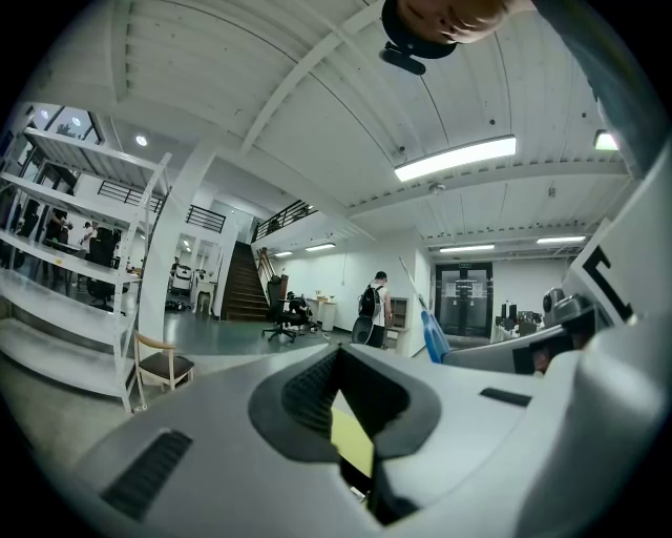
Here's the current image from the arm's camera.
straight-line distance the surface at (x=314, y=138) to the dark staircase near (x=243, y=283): 390 centimeters
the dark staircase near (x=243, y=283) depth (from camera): 396 centimeters
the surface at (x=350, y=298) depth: 388 centimeters
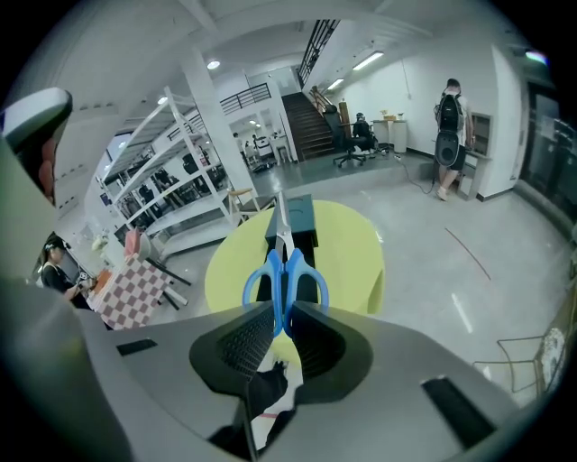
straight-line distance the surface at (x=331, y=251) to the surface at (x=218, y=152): 175 centimeters
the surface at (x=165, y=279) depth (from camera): 91 centimeters
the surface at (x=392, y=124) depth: 209 centimeters
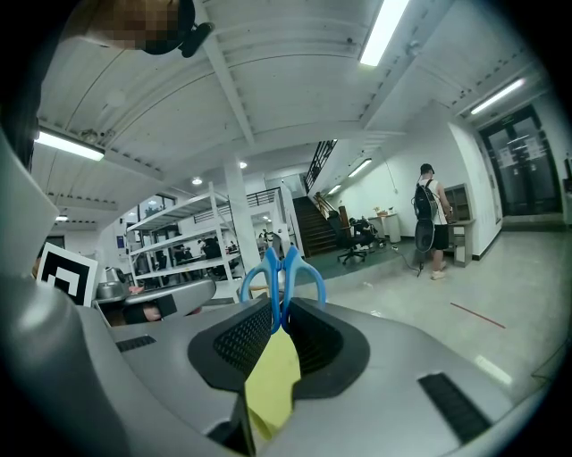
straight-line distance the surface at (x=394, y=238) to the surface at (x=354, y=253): 145 centimeters
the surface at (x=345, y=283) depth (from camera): 192 centimeters
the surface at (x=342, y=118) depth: 176 centimeters
